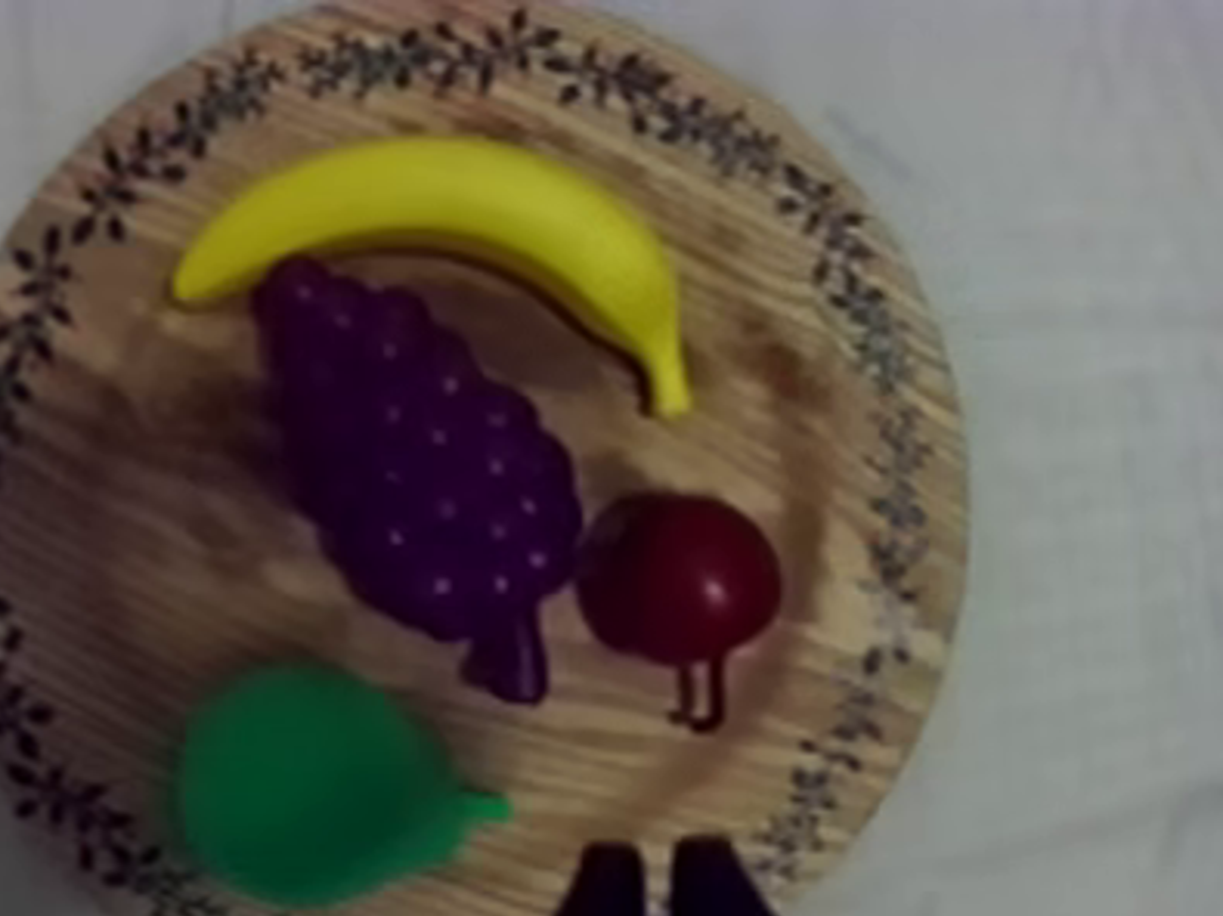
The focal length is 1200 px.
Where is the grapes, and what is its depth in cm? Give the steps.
Position in the image: (419, 468)
Opposite edges: (334, 561), (499, 385)
Span in pixels = √((499 − 334)² + (561 − 385)²) = 241 px
Physical span ≈ 6.5 cm
Depth = focal length × physical span / span in pixels = 1200 × 6.5 / 241 = 32.4 cm
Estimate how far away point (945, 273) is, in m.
0.394
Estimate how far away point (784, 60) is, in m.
0.378
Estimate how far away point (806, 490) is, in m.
0.379
